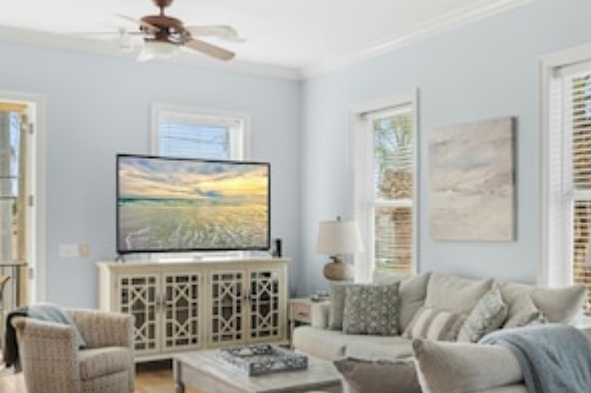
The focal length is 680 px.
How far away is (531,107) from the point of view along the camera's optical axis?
444 centimetres

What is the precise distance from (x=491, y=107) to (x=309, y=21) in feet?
5.15

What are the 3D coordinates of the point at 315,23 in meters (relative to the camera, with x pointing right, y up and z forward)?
(0.17, 1.34, 5.38)

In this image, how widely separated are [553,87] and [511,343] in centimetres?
274

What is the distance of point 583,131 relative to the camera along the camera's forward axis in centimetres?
422

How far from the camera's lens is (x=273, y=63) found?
6.81 meters

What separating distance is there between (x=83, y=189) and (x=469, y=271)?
3.34 m

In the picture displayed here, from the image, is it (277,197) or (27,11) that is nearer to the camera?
(27,11)

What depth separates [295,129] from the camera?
709 centimetres

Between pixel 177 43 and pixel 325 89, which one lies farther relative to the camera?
pixel 325 89

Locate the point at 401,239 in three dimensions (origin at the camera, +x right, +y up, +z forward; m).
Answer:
(0.92, -0.37, 5.81)

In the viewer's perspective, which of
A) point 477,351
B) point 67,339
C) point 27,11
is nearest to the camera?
point 477,351

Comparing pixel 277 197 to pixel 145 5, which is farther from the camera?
pixel 277 197

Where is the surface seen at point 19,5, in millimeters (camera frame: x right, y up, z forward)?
(-1956, 1361, 5153)

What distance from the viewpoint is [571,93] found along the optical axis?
4.30 m

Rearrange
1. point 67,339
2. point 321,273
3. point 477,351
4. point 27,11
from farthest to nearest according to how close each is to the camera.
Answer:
1. point 321,273
2. point 27,11
3. point 67,339
4. point 477,351

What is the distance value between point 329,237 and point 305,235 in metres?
1.25

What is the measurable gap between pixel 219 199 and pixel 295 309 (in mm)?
1231

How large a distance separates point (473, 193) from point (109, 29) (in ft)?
10.5

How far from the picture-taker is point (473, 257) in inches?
192

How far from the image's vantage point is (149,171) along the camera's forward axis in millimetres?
6109

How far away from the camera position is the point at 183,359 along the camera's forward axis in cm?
421

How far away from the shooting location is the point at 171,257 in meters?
6.28
